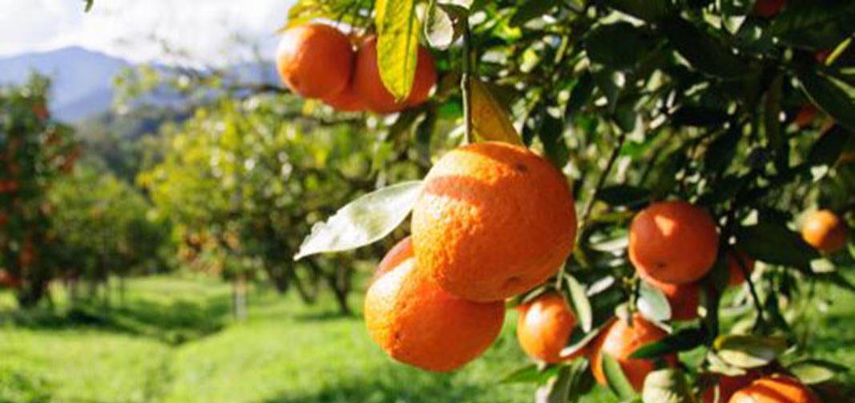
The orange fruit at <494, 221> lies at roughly 52.3 cm from the camera.
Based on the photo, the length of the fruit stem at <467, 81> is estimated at 5.5 cm.
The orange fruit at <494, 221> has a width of 7.1 cm.
